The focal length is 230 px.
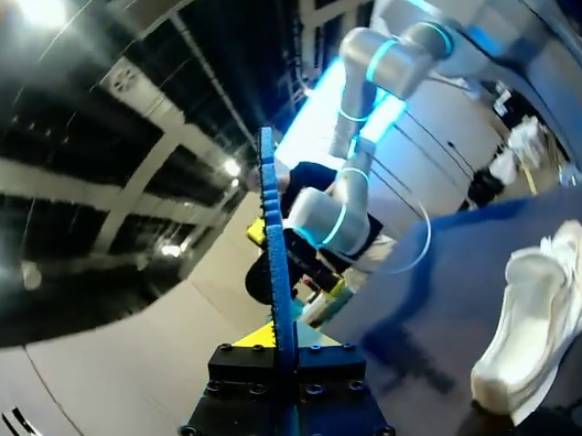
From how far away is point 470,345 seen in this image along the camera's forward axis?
25.8 centimetres

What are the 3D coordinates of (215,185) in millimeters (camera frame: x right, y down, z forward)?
(-2047, -900, 6076)

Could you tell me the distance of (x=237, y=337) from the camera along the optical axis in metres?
2.662

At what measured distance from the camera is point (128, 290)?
5.407m

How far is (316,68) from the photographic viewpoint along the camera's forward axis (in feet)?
16.438

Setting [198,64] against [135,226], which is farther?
[135,226]

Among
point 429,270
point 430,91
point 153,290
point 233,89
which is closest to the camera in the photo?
point 429,270

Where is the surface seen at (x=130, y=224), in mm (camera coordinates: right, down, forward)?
(-3732, 84, 4504)

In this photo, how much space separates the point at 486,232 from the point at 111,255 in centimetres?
644.8

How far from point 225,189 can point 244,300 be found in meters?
4.465

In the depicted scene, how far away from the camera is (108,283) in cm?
484.3

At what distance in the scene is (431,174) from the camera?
205.8cm

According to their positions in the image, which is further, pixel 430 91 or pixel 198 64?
pixel 198 64

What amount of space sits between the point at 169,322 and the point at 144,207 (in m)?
3.456

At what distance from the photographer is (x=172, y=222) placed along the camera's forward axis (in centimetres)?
567.4

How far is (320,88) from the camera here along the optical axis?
1.565 meters

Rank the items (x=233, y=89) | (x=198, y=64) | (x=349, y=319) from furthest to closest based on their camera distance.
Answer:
(x=233, y=89)
(x=198, y=64)
(x=349, y=319)

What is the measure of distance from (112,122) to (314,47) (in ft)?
15.037

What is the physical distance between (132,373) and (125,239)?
4.334m

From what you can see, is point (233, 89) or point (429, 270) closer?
point (429, 270)

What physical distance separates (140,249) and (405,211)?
6042mm

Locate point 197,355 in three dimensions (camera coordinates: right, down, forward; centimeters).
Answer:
(-100.9, 146.4, 204.9)

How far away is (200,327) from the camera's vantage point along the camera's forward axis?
2.388 meters
